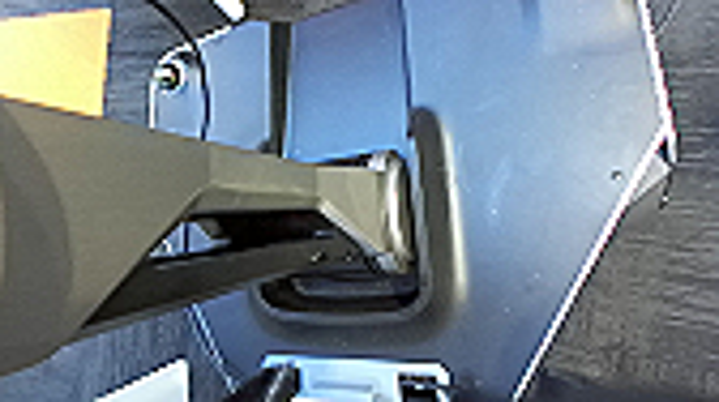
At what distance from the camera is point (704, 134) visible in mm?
535

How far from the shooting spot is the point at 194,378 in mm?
883

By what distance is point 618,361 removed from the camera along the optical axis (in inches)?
22.24

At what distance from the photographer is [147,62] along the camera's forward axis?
963 mm

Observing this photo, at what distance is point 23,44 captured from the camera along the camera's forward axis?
44.15 inches

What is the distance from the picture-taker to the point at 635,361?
0.56 m

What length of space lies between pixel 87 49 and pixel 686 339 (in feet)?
4.79

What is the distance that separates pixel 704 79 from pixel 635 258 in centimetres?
27.7

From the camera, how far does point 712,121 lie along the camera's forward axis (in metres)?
0.53

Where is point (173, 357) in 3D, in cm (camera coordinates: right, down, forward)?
(-43.0, 37.4, 90.9)

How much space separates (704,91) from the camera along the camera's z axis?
0.54 m

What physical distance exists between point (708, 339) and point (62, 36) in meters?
1.60

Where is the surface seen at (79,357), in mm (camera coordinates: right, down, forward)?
(-749, 424, 1029)

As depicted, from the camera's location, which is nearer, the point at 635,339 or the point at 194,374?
the point at 635,339

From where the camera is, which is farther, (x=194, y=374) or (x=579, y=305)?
(x=194, y=374)

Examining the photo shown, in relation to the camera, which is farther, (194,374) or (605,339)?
(194,374)

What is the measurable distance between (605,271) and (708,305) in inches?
5.18

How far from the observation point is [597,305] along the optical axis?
577 mm

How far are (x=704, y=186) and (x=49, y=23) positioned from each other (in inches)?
62.28

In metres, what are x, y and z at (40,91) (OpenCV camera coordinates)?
(-0.907, -0.331, 1.090)

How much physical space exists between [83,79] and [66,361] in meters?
0.80
